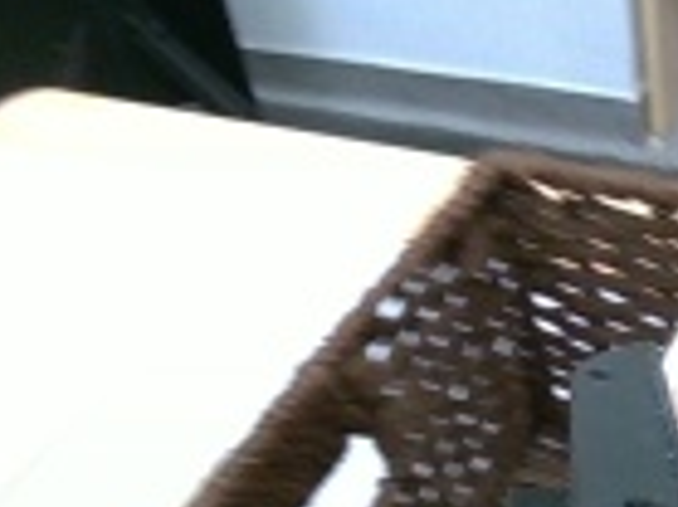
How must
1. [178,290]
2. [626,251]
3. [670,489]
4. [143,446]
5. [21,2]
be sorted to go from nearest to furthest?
[670,489]
[626,251]
[143,446]
[178,290]
[21,2]

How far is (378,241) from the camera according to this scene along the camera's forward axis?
523mm

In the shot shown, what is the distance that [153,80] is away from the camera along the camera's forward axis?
1756mm

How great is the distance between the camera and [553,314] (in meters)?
0.343

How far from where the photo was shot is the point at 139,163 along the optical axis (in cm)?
66.1

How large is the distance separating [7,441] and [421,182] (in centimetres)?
25.4

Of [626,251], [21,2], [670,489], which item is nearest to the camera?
[670,489]

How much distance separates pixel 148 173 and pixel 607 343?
0.373 meters

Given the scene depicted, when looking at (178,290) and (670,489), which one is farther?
(178,290)

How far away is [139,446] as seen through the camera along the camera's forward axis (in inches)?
14.72

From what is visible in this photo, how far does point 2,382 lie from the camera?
467mm

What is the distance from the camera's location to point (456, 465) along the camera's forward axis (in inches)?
12.71

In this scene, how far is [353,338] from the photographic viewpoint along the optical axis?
27.0 cm

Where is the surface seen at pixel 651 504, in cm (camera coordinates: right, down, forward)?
(2.3, 1.9, 7.6)

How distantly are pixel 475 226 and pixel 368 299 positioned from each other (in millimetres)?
50

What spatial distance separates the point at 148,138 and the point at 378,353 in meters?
0.431

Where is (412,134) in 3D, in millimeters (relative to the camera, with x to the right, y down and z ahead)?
(126, -194, 1781)

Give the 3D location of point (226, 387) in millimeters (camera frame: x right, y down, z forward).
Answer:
(-44, 56, 460)

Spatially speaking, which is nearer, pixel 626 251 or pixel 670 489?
pixel 670 489

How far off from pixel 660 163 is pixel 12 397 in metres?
1.251

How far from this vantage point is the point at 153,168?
65.4cm

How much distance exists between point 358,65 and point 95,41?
410 mm
